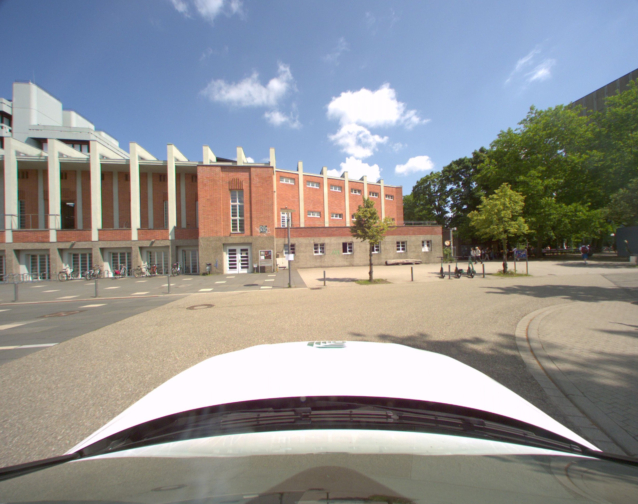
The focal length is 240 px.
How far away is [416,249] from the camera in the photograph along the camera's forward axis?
2569cm

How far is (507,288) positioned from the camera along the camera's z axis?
939 cm

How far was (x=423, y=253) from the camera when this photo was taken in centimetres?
2579

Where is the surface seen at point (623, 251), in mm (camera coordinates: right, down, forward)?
(26831, 59, 21360)

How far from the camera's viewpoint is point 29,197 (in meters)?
21.5

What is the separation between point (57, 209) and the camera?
64.8 ft

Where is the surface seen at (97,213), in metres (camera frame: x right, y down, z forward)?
(-19.01, -3.09, 20.05)

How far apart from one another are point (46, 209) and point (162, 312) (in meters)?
26.0

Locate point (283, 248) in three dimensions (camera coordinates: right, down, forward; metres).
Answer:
(-3.93, -0.20, 23.39)

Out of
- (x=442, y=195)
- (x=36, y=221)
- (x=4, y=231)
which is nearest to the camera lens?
(x=4, y=231)

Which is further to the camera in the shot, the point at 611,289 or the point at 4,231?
the point at 4,231

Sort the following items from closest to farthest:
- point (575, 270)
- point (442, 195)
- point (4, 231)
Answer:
point (575, 270)
point (4, 231)
point (442, 195)

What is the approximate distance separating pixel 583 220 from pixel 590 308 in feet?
84.0

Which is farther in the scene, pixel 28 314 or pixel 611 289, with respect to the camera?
pixel 611 289

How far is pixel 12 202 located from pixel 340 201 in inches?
1140

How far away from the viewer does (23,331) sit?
5333mm

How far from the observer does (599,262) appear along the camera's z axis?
2040 cm

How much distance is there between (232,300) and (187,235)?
50.7ft

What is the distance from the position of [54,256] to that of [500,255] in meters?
48.5

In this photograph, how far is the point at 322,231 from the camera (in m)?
24.0

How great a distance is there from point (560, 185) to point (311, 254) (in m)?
27.5

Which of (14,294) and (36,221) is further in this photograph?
(36,221)

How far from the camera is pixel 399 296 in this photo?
332 inches
